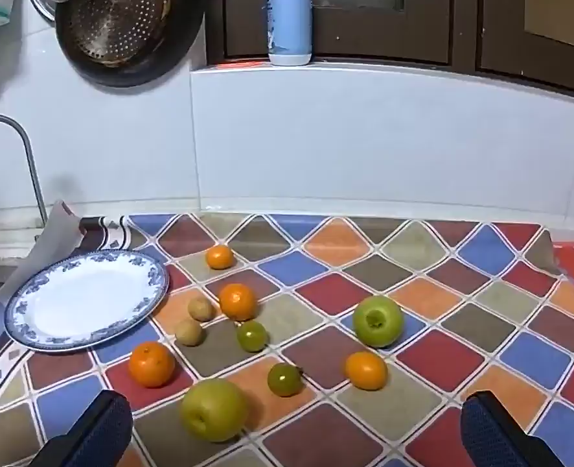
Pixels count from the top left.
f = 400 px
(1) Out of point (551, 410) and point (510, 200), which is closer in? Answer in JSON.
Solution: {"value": "point (551, 410)"}
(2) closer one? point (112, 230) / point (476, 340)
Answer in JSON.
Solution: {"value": "point (476, 340)"}
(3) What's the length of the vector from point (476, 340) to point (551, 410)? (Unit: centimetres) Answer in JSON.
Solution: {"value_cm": 11.5}
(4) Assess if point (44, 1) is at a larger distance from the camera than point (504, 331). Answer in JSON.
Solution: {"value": true}
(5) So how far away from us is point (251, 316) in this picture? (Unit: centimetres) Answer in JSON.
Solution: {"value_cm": 40.9}
